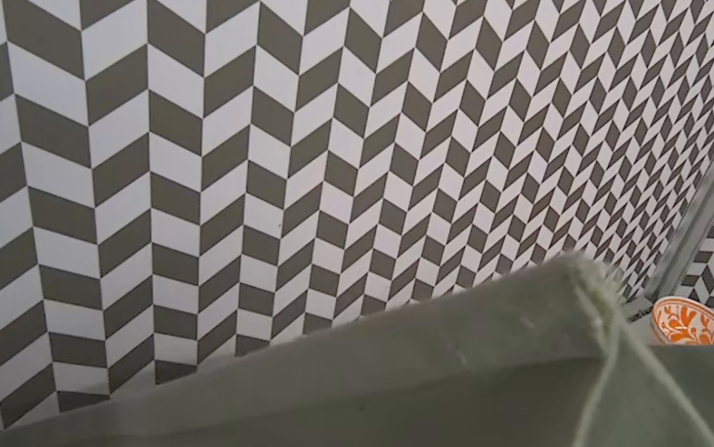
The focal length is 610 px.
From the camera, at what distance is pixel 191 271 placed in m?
0.360

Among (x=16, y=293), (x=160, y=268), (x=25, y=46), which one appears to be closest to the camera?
(x=25, y=46)

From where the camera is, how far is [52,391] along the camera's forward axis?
35.2 cm

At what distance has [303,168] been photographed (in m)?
0.366

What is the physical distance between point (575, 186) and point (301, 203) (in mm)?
295

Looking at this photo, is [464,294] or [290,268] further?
[290,268]

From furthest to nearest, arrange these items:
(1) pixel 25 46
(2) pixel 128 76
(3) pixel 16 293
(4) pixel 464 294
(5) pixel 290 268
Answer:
(5) pixel 290 268
(3) pixel 16 293
(2) pixel 128 76
(1) pixel 25 46
(4) pixel 464 294

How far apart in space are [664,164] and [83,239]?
0.565 metres

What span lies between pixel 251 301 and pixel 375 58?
0.529ft

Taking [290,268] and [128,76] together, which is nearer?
[128,76]

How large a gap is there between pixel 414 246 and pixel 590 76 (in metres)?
0.191

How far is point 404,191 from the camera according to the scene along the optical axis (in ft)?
1.394

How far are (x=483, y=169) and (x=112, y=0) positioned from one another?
280mm

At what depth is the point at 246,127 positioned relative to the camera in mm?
331

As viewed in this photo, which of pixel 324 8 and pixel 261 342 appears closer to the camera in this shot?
pixel 324 8

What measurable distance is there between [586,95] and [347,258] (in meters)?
0.234

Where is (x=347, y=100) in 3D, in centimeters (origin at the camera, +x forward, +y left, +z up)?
(35.7, 0.2, 6.5)

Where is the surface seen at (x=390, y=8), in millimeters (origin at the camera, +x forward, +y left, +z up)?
(339, -22, 108)

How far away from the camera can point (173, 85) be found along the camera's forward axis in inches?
11.73

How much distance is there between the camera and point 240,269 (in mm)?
379

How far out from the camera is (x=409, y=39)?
0.356 meters

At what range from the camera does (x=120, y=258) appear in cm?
33.1

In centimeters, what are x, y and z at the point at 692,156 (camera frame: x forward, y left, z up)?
(66.0, -39.0, 7.2)
